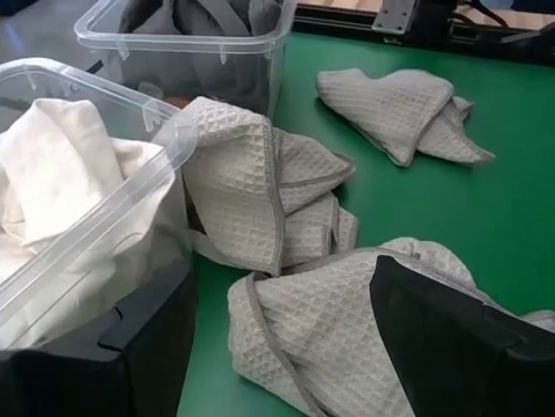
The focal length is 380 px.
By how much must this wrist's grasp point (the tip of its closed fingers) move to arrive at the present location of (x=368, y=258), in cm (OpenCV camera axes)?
(5.7, 1.3, 14.0)

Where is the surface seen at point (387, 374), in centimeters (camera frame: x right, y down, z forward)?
(6.9, 10.4, 23.8)

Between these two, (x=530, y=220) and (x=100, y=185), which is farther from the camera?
(x=530, y=220)

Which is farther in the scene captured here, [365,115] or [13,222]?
[365,115]

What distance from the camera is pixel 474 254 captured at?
35.7cm

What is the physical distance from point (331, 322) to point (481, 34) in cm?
57.9

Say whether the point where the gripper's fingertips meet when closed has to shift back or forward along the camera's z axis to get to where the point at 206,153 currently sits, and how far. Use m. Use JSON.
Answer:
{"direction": "forward", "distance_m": 0.144}

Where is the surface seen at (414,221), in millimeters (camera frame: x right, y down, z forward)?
(134, 13, 381)

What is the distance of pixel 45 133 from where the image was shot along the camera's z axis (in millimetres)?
229

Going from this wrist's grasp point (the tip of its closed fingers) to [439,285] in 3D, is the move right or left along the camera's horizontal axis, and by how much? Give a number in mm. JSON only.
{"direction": "right", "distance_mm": 35}

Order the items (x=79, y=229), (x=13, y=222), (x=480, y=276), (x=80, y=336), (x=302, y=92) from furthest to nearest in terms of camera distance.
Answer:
(x=302, y=92) → (x=480, y=276) → (x=13, y=222) → (x=79, y=229) → (x=80, y=336)

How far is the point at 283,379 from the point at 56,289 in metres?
0.152

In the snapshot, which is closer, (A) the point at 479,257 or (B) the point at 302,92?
(A) the point at 479,257

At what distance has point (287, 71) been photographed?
573 mm

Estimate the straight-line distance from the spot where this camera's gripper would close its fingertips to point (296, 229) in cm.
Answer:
19.6

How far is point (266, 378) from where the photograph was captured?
9.86 inches

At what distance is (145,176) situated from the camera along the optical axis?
197 mm

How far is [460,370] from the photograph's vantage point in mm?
70

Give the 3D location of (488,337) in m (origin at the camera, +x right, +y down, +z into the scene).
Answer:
(0.035, 0.021, 0.064)

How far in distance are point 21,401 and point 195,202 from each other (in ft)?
0.832

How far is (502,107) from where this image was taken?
1.686 feet

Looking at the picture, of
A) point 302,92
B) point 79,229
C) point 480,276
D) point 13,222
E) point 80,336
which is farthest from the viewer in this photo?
point 302,92

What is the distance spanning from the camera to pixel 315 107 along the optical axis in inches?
20.01

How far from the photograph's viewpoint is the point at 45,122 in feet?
0.755

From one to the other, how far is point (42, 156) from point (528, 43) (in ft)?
2.159

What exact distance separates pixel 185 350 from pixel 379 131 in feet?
1.293

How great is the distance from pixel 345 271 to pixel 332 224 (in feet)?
0.347
